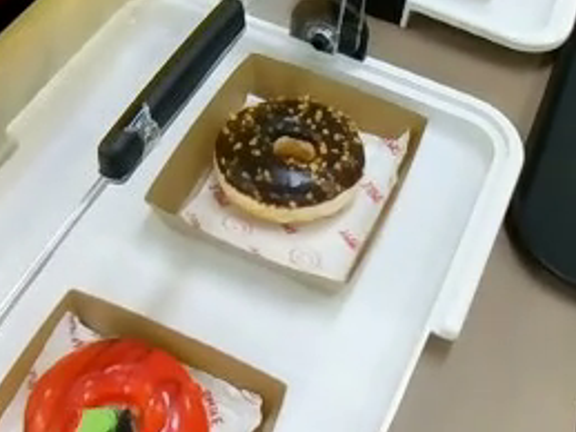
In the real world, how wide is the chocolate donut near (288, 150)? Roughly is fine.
Approximately 9 cm.
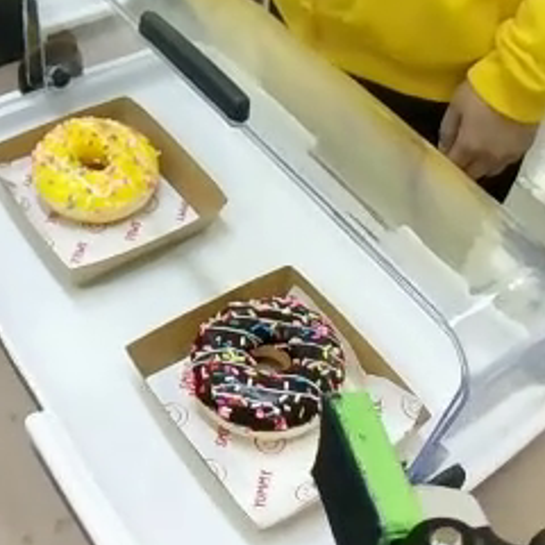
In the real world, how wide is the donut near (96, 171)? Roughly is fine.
Approximately 9 cm.
